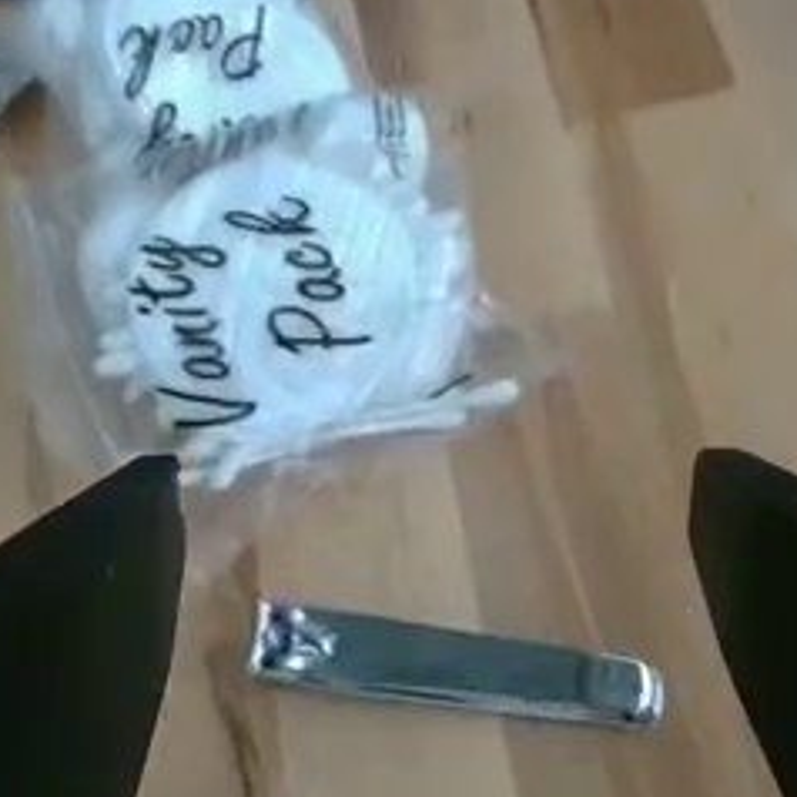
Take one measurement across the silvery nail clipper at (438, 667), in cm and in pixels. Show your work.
Real size ~ 7.8 cm
Endpoints: (253, 639), (660, 701)
Apparent size = sqrt((660 - 253)**2 + (701 - 639)**2) = 412 px
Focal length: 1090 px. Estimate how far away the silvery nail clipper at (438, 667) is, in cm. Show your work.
Depth = focal length * real size / apparent size = 1090 * 7.8 / 412 = 20.6 cm
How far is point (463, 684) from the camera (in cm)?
20.6
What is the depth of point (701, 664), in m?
0.207
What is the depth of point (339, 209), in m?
0.220
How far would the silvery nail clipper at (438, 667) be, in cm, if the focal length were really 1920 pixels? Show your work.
Depth = focal length * real size / apparent size = 1920 * 7.8 / 412 = 36.3 cm
